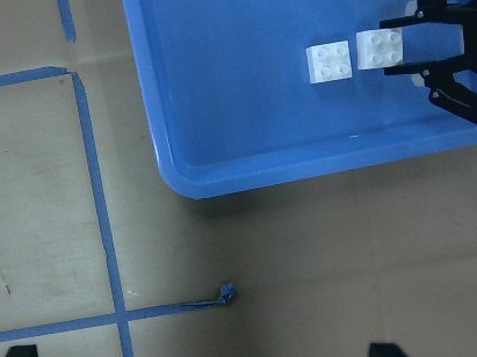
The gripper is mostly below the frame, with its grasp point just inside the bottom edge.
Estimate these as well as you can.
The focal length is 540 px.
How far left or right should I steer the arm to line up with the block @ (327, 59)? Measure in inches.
It comes to 5 inches to the right.

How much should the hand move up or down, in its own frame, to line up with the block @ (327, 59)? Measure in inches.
It's 4 inches up.

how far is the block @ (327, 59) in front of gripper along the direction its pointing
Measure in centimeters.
Estimated 32 centimeters.

